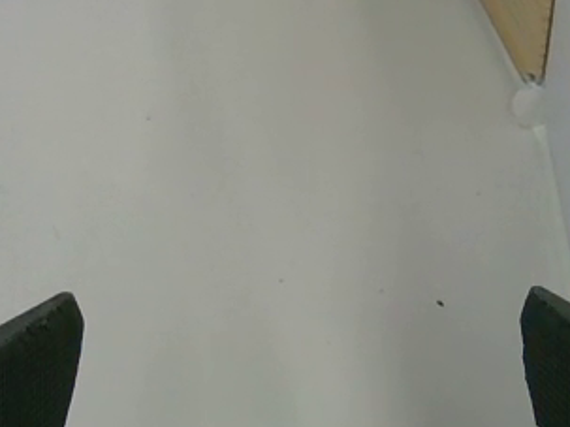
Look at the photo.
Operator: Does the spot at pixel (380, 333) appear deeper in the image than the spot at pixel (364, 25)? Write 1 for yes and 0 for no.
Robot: 0
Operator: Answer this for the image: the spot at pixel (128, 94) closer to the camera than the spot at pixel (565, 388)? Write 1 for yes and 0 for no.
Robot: 0
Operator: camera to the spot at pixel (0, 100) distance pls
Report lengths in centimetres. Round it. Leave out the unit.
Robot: 62
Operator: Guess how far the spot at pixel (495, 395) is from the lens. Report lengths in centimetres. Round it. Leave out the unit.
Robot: 42
